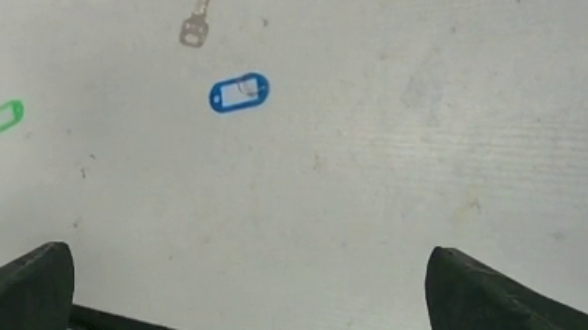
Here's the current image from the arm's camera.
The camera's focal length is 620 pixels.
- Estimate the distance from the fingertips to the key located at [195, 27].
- 13.5 inches
